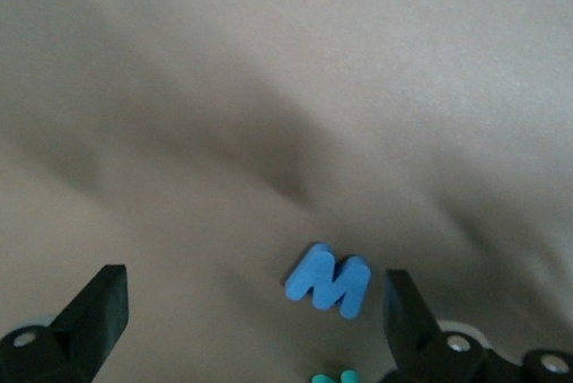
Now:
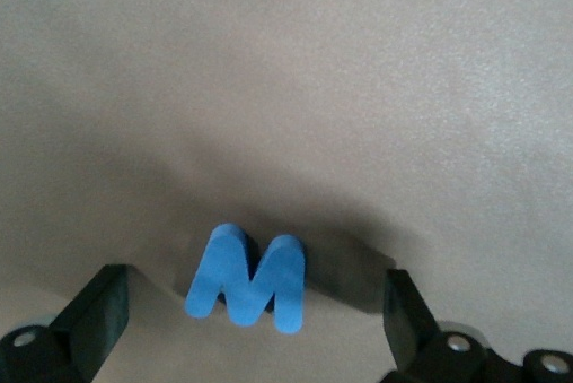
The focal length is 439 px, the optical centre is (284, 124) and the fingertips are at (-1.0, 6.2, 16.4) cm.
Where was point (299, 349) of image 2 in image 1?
[349, 329]
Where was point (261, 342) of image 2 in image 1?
[329, 322]
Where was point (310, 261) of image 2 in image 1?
[373, 275]
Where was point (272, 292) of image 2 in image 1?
[344, 291]
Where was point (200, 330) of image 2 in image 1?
[293, 307]
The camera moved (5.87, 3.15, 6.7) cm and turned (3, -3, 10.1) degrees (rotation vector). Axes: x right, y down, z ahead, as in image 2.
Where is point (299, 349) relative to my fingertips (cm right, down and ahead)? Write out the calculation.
In image 1: (349, 329)
Lens distortion: small
Without the rotation = (349, 329) rotated by (-3, 3, -10.1) degrees = (413, 343)
Parallax in x = 413 − 299 = 114 px
Pixels from centre = 413 − 284 = 129 px
Depth = (focal length × move right − pixels from centre × move ahead) / parallax = (439 × 5.87 − 129 × 6.7) / 114 = (2576.93 − 864.3) / 114 = 1712.63 / 114 = 15.0 cm
Right of the camera = (x − centre x) × depth / focal length = (299 − 284) × 15.0 / 439 = 0.5 cm
Down from the camera = (y − centre y) × depth / focal length = (349 − 124) × 15.0 / 439 = 7.7 cm
Offset = (right, down, depth) − fingertips = (0.5, 7.7, 15.0) − (-1.0, 6.2, 16.4) = (1.5, 1.5, -1.4) cm
Between the fingers? maybe
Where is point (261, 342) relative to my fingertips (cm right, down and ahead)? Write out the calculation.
In image 1: (329, 322)
Lens distortion: small
Without the rotation = (329, 322) rotated by (-3, 3, -10.1) degrees = (391, 339)
Parallax in x = 391 − 261 = 130 px
Pixels from centre = 391 − 284 = 107 px
Depth = (focal length × move right − pixels from centre × move ahead) / parallax = (439 × 5.87 − 107 × 6.7) / 130 = (2576.93 − 716.9) / 130 = 1860.03 / 130 = 14.3 cm
Right of the camera = (x − centre x) × depth / focal length = (261 − 284) × 14.3 / 439 = -0.7 cm
Down from the camera = (y − centre y) × depth / focal length = (342 − 124) × 14.3 / 439 = 7.1 cm
Offset = (right, down, depth) − fingertips = (-0.7, 7.1, 14.3) − (-1.0, 6.2, 16.4) = (0.3, 0.9, -2.1) cm
Between the fingers? yes
